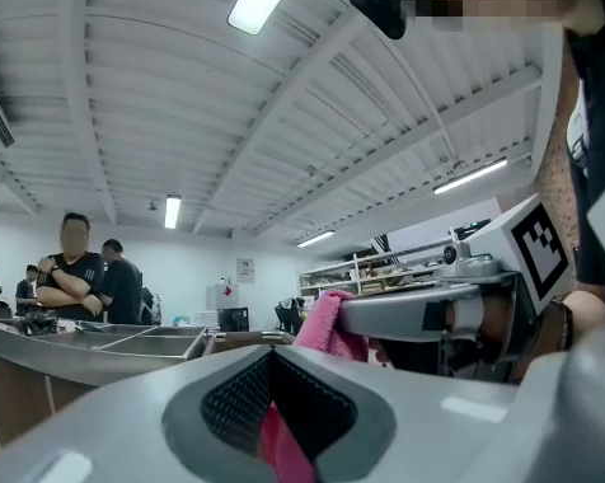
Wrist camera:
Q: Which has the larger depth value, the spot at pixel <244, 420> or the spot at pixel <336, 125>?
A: The spot at pixel <336, 125>
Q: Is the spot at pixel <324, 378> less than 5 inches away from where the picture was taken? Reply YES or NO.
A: YES
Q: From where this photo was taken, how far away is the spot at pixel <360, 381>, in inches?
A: 2.5 inches
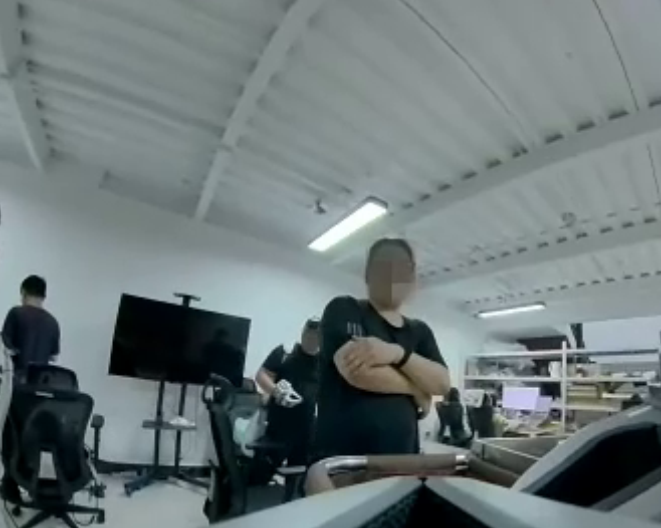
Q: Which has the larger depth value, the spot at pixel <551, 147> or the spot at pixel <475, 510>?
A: The spot at pixel <551, 147>
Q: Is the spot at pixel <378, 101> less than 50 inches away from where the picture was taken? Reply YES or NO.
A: NO
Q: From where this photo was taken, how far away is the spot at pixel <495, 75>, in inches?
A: 70.6 inches
